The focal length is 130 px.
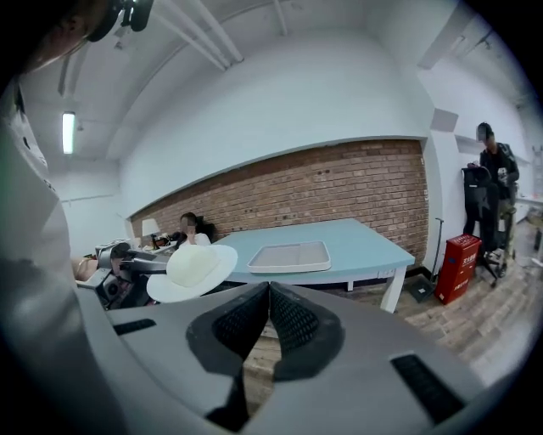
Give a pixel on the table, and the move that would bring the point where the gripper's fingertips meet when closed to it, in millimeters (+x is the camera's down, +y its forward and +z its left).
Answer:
(357, 247), offset (78, 404, -398)

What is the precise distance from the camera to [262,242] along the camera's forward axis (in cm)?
87.2

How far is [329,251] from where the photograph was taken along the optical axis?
0.55 m

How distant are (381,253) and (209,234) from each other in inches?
61.28

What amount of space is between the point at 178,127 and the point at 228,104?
0.85m

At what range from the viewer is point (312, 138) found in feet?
3.10

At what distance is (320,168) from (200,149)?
132.1 centimetres

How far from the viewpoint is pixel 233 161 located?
1178 mm

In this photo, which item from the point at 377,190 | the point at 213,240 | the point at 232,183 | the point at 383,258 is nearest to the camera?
the point at 383,258

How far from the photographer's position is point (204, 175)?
130.5 cm

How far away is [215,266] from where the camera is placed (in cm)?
18.5

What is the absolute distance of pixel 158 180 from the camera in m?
1.60

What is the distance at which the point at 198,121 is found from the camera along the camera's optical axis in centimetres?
121.7

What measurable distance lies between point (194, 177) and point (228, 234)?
2.588 ft

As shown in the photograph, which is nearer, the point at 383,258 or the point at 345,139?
the point at 383,258

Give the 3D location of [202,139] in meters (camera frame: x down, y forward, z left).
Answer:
(-0.913, 1.240, 0.796)

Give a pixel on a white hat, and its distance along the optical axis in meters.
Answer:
[193, 271], 0.161 meters

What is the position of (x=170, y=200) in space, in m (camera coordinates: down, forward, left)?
(-0.304, 1.754, 1.639)

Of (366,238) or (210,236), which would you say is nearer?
(366,238)
